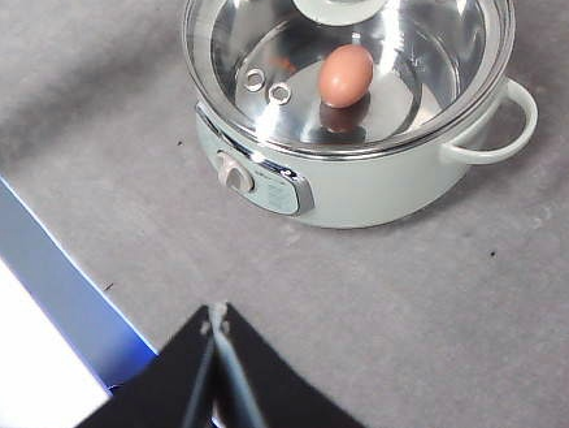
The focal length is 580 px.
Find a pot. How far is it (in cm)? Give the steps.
Position in the image: (350, 174)
Opposite edges: (198, 96), (515, 20)
Span in the image = √((515 − 198)² + (96 − 20)²) = 326 px
Real span ≈ 22.8 cm
Depth = focal length × real span / span in the image = 580 × 22.8 / 326 = 40.6 cm
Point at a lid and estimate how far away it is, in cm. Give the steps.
Position in the image: (350, 20)
Opposite edges: (183, 24), (512, 32)
Span in the image = √((512 − 183)² + (32 − 24)²) = 329 px
Real span ≈ 24.1 cm
Depth = focal length × real span / span in the image = 580 × 24.1 / 329 = 42.5 cm
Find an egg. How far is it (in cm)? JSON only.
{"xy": [348, 73], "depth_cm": 48.2}
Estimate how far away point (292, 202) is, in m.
0.448
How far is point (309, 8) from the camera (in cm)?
41.2
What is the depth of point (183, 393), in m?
0.089
